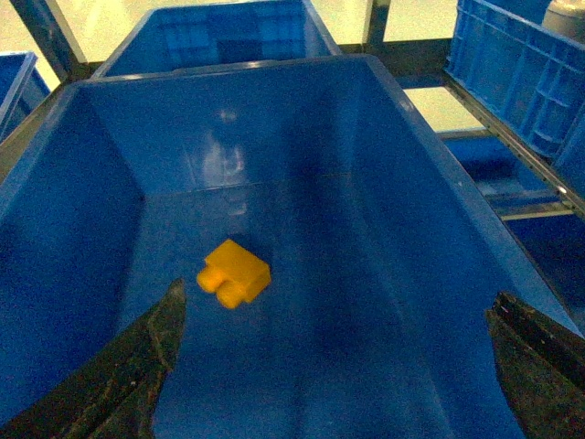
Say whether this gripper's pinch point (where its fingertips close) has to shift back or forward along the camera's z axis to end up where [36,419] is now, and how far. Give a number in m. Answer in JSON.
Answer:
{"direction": "back", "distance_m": 0.038}

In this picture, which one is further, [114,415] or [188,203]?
[188,203]

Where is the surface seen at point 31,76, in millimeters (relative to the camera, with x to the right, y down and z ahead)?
(-636, -361, 869)

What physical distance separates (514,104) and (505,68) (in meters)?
0.073

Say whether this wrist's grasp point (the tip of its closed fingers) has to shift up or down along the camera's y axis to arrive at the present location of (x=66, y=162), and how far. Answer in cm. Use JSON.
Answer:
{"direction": "up", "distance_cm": 8.7}

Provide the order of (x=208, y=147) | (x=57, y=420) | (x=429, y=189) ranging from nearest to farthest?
(x=57, y=420) < (x=429, y=189) < (x=208, y=147)

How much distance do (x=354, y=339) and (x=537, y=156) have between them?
0.474 m

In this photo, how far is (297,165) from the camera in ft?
1.721

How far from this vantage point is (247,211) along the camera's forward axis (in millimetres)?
498

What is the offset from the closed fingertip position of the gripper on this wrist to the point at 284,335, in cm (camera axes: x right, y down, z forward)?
(-2.5, 8.5, 27.2)

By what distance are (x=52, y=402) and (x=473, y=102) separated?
0.868 metres

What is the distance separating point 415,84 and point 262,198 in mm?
575

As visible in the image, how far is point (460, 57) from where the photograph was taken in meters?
0.800

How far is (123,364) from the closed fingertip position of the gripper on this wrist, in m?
0.052

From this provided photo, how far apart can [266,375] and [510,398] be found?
0.288 metres

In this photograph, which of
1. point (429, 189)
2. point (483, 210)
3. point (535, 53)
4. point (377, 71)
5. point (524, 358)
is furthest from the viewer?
point (535, 53)

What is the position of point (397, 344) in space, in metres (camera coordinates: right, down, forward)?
(0.094, 0.113, 0.359)

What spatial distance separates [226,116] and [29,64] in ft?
2.324

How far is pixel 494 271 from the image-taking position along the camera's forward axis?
22.5cm

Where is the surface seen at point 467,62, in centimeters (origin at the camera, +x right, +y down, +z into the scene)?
(35.2, -35.1, 77.5)

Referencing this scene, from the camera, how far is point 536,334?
0.269 feet

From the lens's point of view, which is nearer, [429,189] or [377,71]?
[429,189]

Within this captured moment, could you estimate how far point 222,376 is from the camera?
1.135 ft

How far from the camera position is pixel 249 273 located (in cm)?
38.8

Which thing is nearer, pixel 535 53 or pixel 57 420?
pixel 57 420

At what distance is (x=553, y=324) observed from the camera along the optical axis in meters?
0.082

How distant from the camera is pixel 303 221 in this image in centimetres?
48.0
